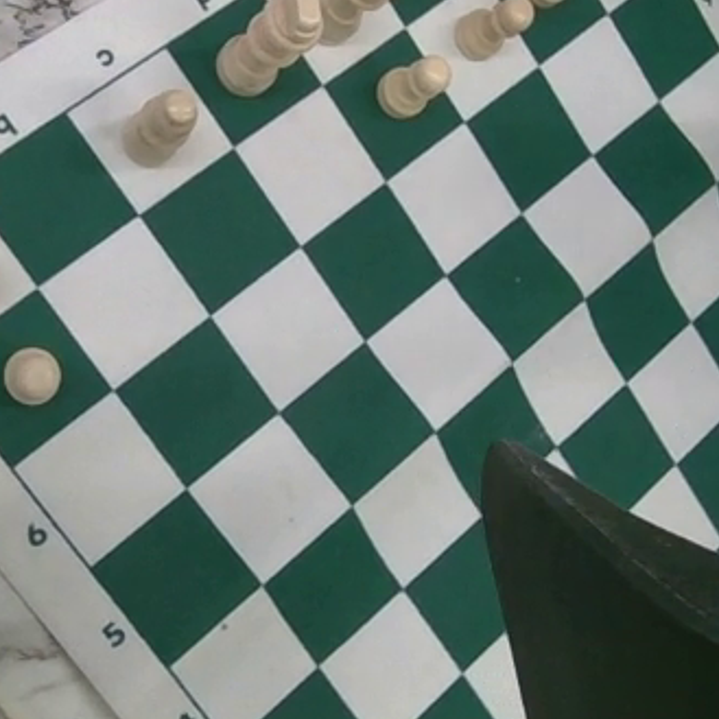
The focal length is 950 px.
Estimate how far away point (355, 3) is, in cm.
27.6
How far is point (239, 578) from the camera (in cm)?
28.9
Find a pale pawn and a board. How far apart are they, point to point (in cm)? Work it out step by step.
Pale pawn: pixel (492, 25), depth ≈ 30.6 cm
Board: pixel (562, 267), depth ≈ 32.9 cm
Gap across the image ≈ 8.2 cm
Depth gap = 32.9 − 30.6 = 2.3 cm
Distance = √(gap across the image² + depth gap²) = √(8.2² + 2.3²) = 8.5 cm
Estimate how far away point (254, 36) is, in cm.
26.1
